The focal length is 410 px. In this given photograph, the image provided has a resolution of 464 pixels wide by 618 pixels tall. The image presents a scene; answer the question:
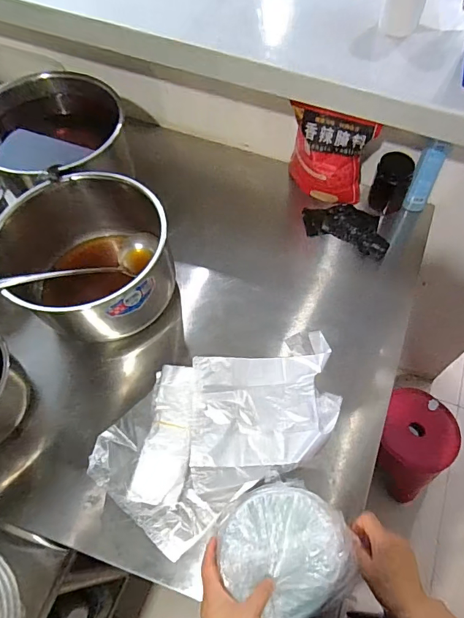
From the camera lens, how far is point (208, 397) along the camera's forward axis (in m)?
0.633

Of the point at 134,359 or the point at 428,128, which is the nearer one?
the point at 428,128

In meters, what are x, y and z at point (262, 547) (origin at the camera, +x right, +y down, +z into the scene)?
(0.038, 0.296, 0.479)

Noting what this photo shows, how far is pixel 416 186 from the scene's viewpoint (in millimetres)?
790

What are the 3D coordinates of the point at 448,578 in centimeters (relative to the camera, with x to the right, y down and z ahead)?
(83.0, 104.0, 139.0)

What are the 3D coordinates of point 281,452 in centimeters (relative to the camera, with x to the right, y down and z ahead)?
(7.7, 22.0, 59.6)

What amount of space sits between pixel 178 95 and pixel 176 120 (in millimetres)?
50

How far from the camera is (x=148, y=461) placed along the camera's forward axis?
0.593m

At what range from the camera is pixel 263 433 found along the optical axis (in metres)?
0.611

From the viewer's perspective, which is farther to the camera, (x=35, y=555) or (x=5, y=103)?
(x=5, y=103)

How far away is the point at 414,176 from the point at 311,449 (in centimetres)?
55.9

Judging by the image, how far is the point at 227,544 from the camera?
0.474m

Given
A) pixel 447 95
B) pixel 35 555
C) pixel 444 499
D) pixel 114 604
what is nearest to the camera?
pixel 35 555

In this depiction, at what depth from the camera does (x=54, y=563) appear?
571mm

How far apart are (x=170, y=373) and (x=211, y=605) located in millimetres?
324

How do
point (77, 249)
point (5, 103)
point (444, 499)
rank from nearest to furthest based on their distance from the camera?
point (77, 249) → point (5, 103) → point (444, 499)

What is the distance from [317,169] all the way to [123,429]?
56.2 centimetres

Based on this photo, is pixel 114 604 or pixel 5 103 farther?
pixel 114 604

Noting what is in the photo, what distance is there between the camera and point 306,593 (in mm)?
444

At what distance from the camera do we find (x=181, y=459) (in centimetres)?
59.7

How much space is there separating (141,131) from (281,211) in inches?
13.70

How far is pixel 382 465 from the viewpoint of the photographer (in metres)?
1.211

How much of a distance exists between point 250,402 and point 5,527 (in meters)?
0.395
